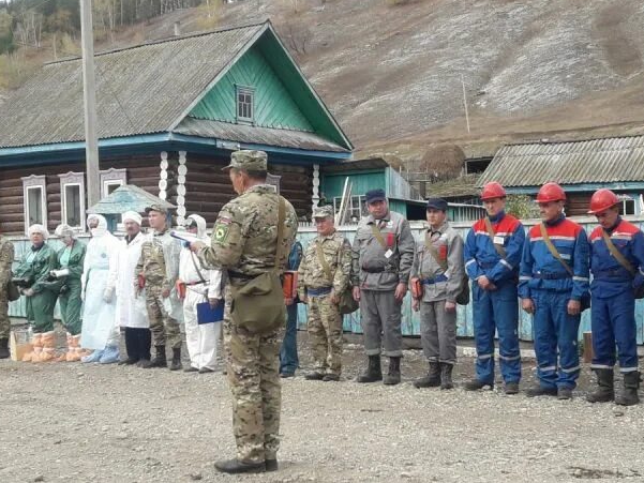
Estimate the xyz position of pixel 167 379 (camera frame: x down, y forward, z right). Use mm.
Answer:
(1618, 11509, -1805)

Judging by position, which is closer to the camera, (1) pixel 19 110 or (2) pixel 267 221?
(2) pixel 267 221

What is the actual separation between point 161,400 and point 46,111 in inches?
687

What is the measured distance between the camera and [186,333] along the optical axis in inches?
488

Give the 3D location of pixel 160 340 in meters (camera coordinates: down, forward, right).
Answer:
(1.27, 12.73, -2.09)

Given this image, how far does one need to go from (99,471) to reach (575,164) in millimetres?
27643

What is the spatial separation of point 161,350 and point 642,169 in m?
21.8

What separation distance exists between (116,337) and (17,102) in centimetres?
1535

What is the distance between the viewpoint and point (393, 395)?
393 inches

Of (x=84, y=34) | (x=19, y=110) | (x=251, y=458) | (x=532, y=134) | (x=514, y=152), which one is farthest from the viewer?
(x=532, y=134)

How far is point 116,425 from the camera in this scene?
8.50 m

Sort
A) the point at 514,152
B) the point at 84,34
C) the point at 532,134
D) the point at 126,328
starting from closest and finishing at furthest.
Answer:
the point at 126,328 < the point at 84,34 < the point at 514,152 < the point at 532,134

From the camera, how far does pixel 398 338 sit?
36.2 ft

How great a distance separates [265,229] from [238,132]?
16.9m

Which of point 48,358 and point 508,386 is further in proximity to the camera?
point 48,358

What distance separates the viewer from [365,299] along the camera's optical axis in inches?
448

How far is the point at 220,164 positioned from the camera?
23825 millimetres

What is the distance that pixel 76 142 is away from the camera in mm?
23337

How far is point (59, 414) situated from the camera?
918cm

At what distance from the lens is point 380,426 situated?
8152 mm

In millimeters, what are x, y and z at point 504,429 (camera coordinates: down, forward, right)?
(1532, 7944, 1480)

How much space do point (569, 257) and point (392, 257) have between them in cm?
211
